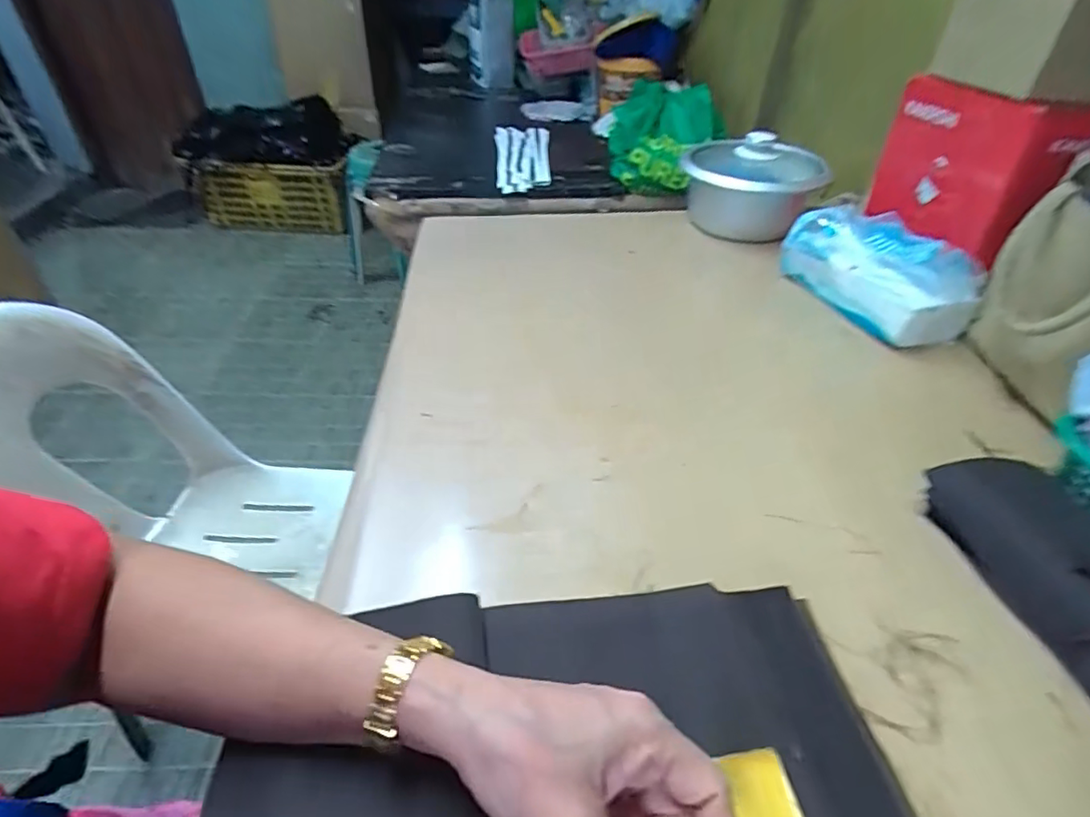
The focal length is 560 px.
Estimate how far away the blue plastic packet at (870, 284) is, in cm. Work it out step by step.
Edges: (788, 231), (970, 323)
Actual span: about 25.0 cm
Span in the image = sqrt((970 - 788)^2 + (323 - 231)^2) = 204 px
Depth = focal length * actual span / span in the image = 560 * 25.0 / 204 = 68.6 cm
